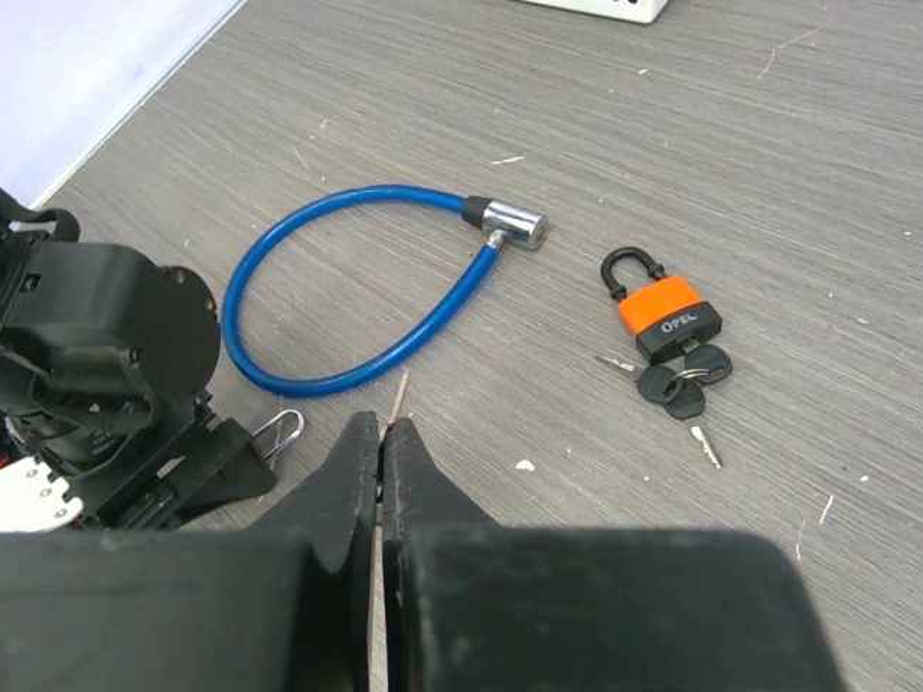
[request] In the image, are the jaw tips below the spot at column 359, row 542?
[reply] No.
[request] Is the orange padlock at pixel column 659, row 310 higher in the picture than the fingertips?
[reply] Yes.
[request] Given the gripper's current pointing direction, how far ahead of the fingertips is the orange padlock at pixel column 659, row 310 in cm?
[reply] 17.2cm.
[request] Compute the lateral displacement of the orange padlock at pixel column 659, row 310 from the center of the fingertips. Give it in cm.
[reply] Right by 16.1cm.
